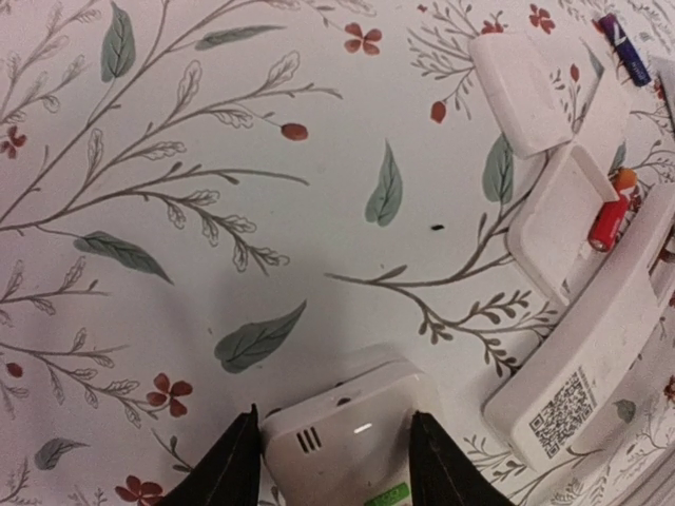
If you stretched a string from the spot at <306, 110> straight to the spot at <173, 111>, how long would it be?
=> around 42 mm
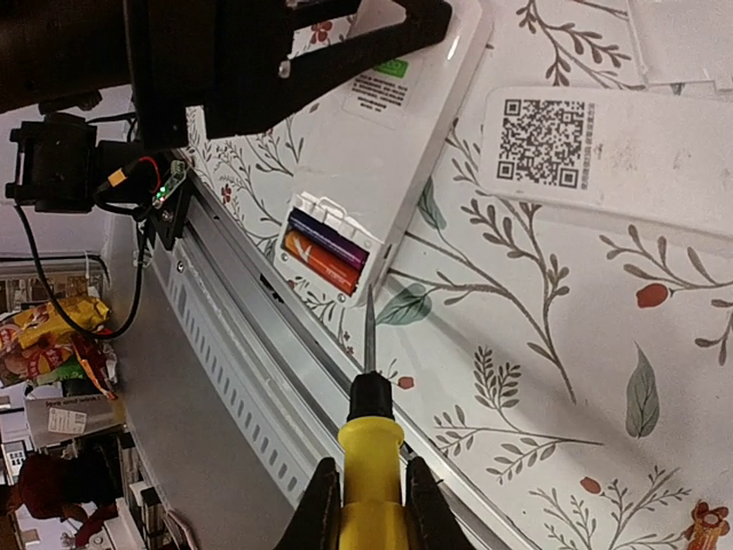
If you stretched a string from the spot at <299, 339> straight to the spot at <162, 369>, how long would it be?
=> around 254 mm
